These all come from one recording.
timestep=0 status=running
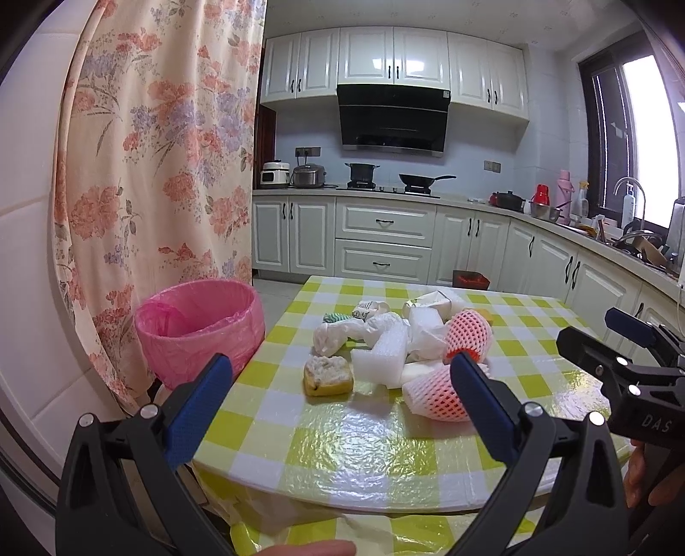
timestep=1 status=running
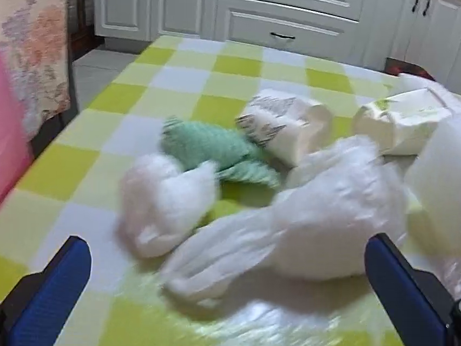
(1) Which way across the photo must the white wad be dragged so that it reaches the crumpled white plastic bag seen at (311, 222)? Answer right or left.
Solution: Right
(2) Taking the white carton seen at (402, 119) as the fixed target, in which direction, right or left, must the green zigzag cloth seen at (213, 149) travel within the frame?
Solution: Right
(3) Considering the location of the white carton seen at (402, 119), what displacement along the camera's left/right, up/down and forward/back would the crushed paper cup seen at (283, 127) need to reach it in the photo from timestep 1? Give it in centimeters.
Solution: Right by 10.4 cm; up by 0.9 cm; forward by 2.0 cm
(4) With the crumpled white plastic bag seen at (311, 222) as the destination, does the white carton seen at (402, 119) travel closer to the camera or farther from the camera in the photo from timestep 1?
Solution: Closer
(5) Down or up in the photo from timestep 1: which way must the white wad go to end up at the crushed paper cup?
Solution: Up
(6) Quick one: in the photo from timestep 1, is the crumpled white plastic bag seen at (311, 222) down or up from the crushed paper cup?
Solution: Down
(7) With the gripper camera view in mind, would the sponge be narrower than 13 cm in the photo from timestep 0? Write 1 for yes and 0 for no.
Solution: 1
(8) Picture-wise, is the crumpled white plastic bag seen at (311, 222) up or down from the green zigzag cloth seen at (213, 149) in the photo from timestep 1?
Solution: Down
